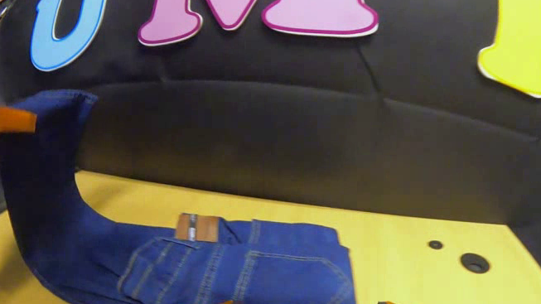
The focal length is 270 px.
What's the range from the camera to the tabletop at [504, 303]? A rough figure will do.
18cm

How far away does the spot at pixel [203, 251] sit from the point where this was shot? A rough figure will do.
30cm

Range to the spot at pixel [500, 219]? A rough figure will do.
35cm

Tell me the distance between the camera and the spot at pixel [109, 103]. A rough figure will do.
47cm

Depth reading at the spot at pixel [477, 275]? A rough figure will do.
25cm

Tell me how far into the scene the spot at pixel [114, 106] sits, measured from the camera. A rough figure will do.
47cm

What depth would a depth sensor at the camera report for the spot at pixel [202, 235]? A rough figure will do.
34cm

